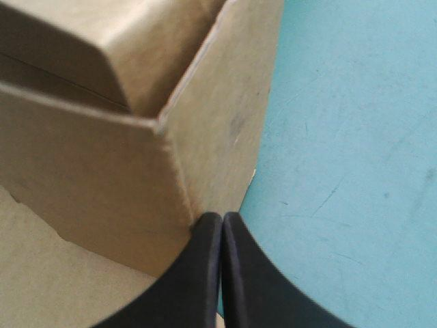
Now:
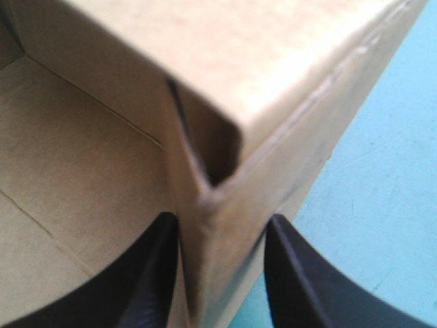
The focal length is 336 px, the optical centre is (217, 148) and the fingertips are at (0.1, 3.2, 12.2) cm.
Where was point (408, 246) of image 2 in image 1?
[358, 152]
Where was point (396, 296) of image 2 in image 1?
[351, 194]
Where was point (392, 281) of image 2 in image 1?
[346, 183]
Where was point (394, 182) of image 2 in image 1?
[340, 100]
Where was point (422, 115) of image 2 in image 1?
[359, 36]
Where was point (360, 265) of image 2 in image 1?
[318, 175]
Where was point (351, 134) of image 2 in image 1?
[298, 65]
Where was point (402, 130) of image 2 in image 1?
[343, 53]
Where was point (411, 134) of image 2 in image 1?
[351, 56]
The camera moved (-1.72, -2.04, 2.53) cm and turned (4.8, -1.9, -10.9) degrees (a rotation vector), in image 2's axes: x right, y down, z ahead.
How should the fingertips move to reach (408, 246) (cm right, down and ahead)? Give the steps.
Match in image 1: (358, 152)
Lens distortion: small
Corrected for the turn = (358, 152) rotated by (-4.8, 1.9, 10.9) degrees = (366, 209)
Parallax in x = 366 - 408 = -42 px
Pixels from centre = 366 - 217 = 149 px
Depth = (focal length * move right - pixels from centre * move ahead) / parallax = (336 * (-1.72) - 149 * 2.53) / (-42) = (-577.92 - 376.97) / (-42) = -954.89 / (-42) = 22.7 cm
Right of the camera ≈ 12.7 cm
Down from the camera ≈ 6.5 cm
Offset = (right, down, depth) - fingertips = (12.7, 6.5, 22.7) - (0.1, 3.2, 12.2) = (12.6, 3.3, 10.5) cm
Would closing now pinch that exact spot? no
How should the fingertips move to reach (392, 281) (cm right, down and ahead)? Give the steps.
Match in image 1: (346, 183)
Lens distortion: small
Corrected for the turn = (346, 183) rotated by (-4.8, 1.9, 10.9) degrees = (349, 238)
Parallax in x = 349 - 392 = -43 px
Pixels from centre = 349 - 217 = 132 px
Depth = (focal length * move right - pixels from centre * move ahead) / parallax = (336 * (-1.72) - 132 * 2.53) / (-43) = (-577.92 - 333.96) / (-43) = -911.88 / (-43) = 21.2 cm
Right of the camera ≈ 10.9 cm
Down from the camera ≈ 8.3 cm
Offset = (right, down, depth) - fingertips = (10.9, 8.3, 21.2) - (0.1, 3.2, 12.2) = (10.8, 5.1, 9.0) cm
Would closing now pinch that exact spot? no
